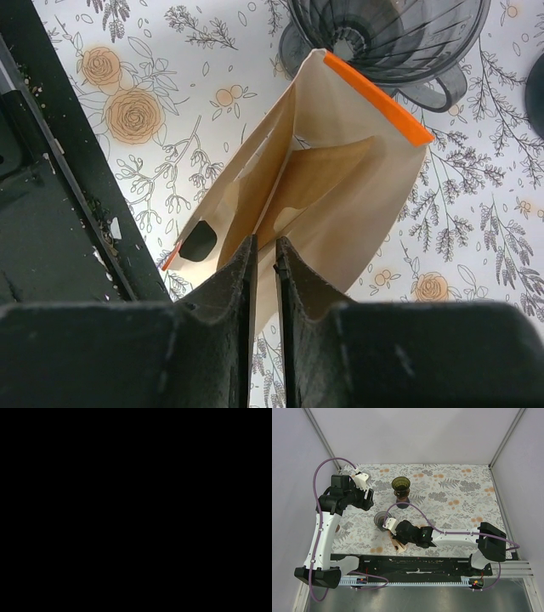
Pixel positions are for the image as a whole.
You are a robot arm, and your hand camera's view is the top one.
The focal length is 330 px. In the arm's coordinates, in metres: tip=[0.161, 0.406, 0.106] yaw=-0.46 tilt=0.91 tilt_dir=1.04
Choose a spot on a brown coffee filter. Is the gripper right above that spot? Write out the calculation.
Brown coffee filter: pixel (327, 182)
Going straight down, the gripper lands at: (255, 232)
Offset right in the picture ~ 0.026 m
Offset up in the picture ~ 0.028 m
Picture right, in the arm's axes = (cos(yaw), sin(yaw)) = (cos(-0.46), sin(-0.46)) = (0.896, -0.444)
Picture up, in the arm's axes = (-sin(yaw), cos(yaw)) = (0.444, 0.896)
Move = offset right * picture right + offset up * picture up = 0.026 * (0.896, -0.444) + 0.028 * (0.444, 0.896) = (0.036, 0.014) m
Goal = tip + move = (0.161, 0.406) + (0.036, 0.014) = (0.197, 0.420) m
Length of the move = sqrt(0.036**2 + 0.014**2) = 0.039 m
Lined up (within 0.02 m)? 0.039 >= 0.02, so no
